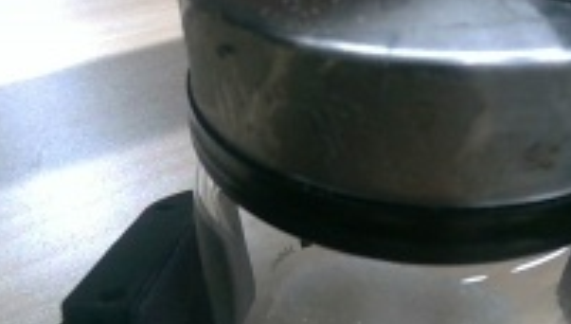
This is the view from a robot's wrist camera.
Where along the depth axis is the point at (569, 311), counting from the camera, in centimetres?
The camera is 6.8 cm from the point at (569, 311).
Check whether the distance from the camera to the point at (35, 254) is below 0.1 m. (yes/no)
No.
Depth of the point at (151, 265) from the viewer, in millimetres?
80 mm from the camera.
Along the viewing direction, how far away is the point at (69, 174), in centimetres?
It's roughly 28.5 cm from the lens.
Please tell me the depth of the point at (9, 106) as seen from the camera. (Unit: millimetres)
Approximately 337 mm.
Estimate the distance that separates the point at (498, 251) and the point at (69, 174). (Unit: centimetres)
The distance is about 25.2 cm.
